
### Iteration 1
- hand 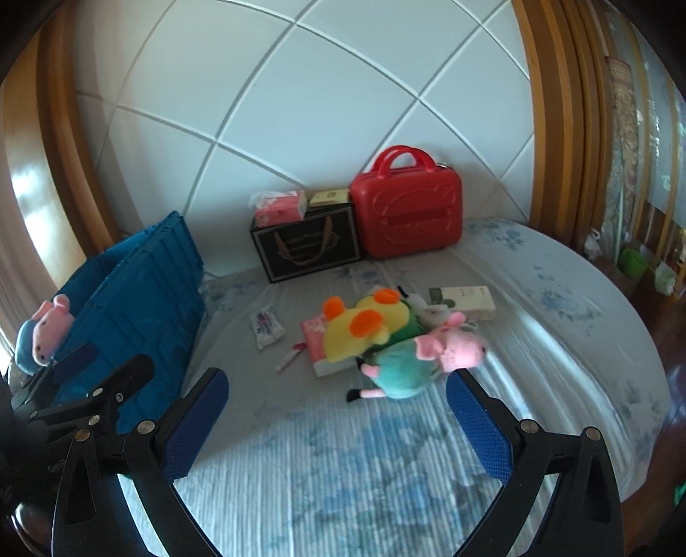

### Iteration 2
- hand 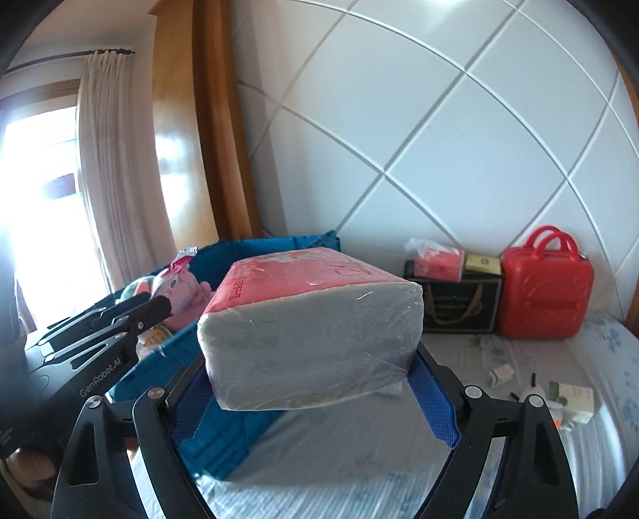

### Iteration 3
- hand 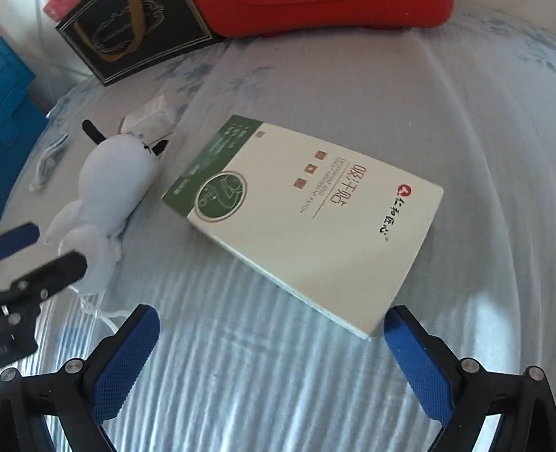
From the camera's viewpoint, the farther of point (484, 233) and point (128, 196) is point (128, 196).
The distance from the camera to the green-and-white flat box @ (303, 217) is 0.125 metres.
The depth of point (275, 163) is 0.144 metres.
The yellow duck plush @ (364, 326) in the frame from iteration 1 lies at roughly 0.396 metres from the camera.
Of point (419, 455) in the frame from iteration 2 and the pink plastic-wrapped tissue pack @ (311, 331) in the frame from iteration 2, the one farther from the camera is point (419, 455) in the frame from iteration 2.
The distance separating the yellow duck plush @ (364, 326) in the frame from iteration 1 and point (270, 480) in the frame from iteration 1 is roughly 0.296 metres.
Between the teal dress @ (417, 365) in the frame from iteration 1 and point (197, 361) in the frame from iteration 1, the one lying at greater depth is point (197, 361) in the frame from iteration 1.
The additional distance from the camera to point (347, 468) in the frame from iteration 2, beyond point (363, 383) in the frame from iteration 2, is 0.235 metres.
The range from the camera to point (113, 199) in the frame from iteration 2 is 1.030 metres.
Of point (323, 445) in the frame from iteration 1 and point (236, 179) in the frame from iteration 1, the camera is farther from point (236, 179) in the frame from iteration 1.
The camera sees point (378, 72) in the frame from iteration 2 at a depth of 0.528 metres.
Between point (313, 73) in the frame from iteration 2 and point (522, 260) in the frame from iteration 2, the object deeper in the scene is point (313, 73) in the frame from iteration 2.
